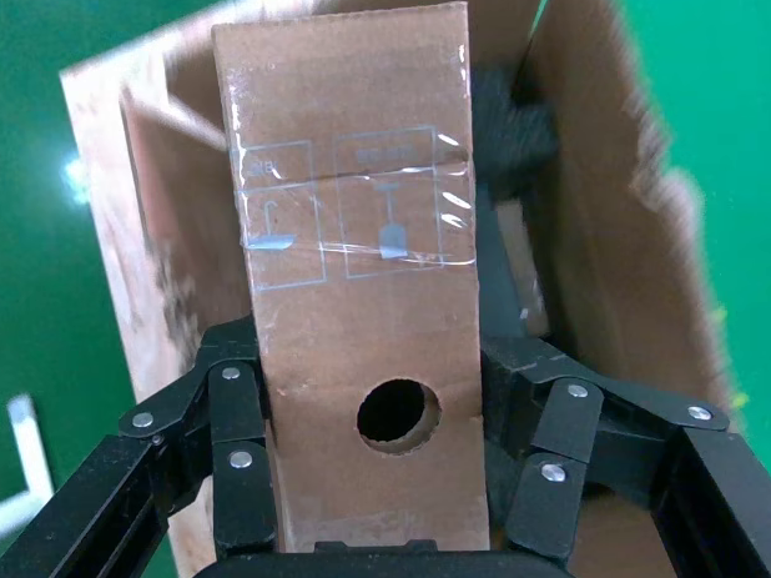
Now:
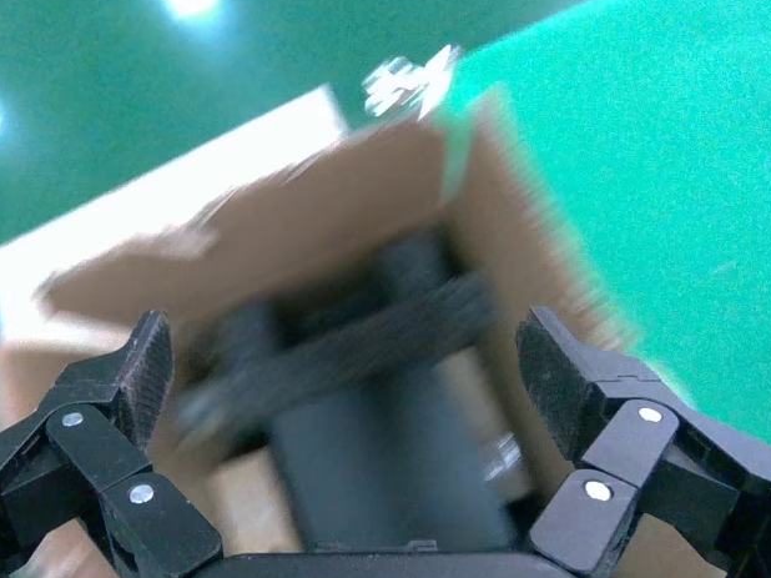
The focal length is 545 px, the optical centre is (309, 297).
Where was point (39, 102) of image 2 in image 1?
out of view
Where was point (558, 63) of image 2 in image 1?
out of view
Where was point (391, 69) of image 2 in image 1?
out of view
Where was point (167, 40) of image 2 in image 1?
out of view
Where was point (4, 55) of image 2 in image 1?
out of view
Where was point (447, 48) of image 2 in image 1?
out of view
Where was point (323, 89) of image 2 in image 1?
out of view
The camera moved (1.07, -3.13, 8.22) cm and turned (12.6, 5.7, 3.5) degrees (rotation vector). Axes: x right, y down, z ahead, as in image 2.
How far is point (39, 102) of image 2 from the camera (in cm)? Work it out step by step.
Same point in image 1: out of view, so can't triangulate
Estimated depth ≈ 51.5 cm
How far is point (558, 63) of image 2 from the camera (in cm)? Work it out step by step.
Same point in image 1: out of view, so can't triangulate
Estimated depth ≈ 43.5 cm
